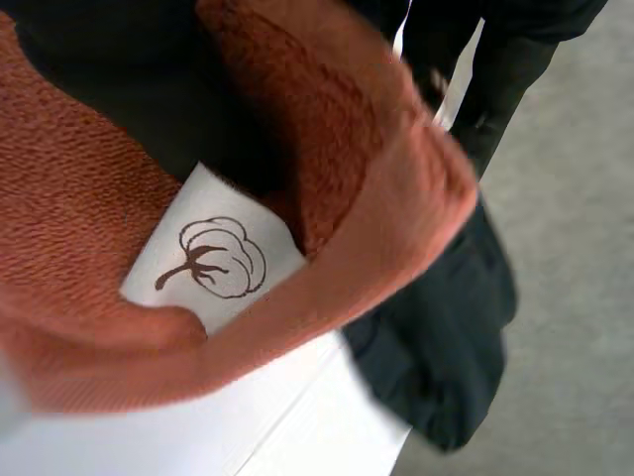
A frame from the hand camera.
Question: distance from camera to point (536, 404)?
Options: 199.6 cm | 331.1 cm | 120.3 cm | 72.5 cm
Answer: 72.5 cm

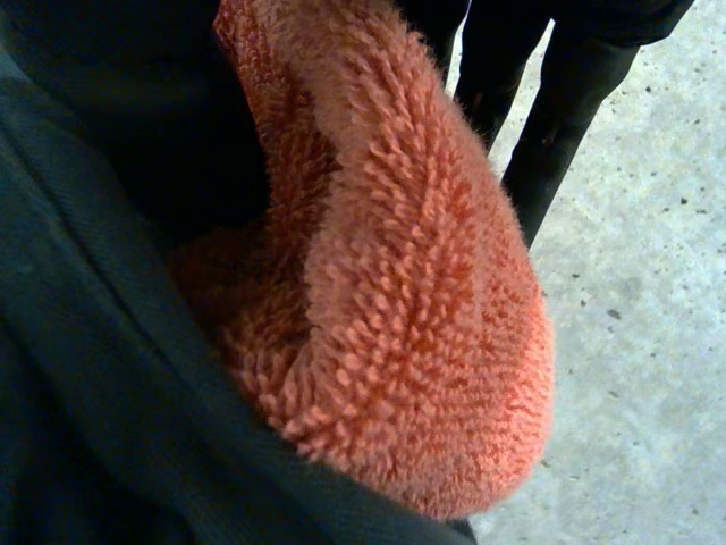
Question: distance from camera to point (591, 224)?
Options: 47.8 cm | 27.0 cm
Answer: 47.8 cm

